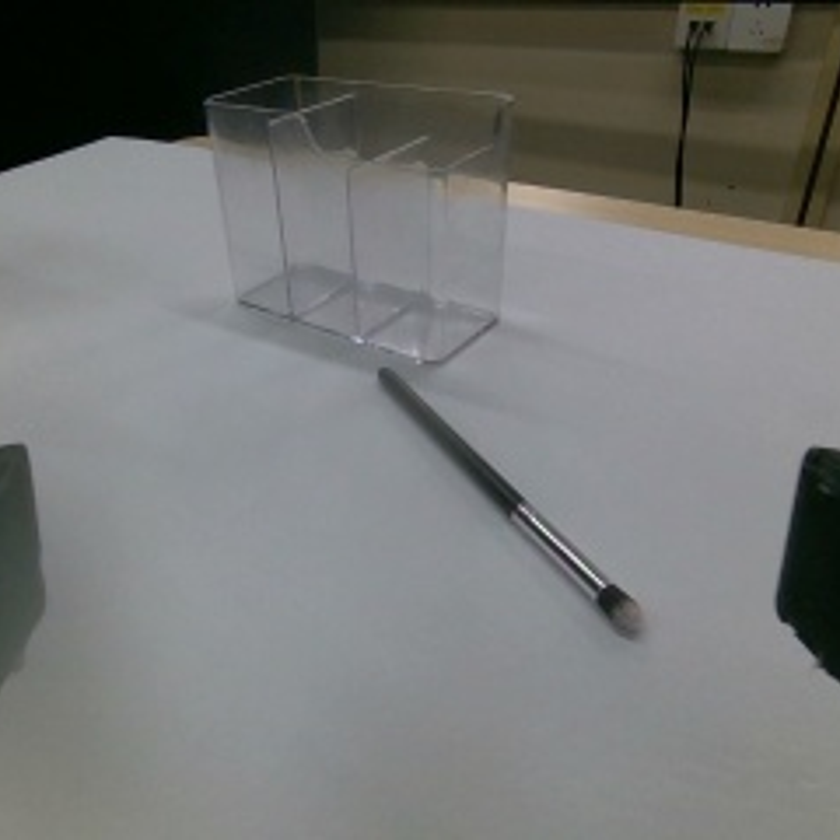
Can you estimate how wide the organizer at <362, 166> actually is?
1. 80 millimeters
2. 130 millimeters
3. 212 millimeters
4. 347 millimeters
2
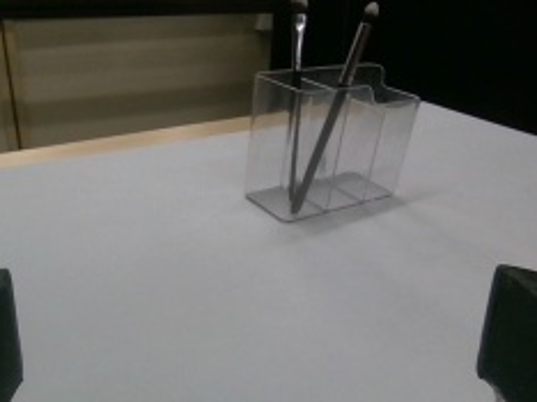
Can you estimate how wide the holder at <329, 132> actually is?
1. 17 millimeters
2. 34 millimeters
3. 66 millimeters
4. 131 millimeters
4
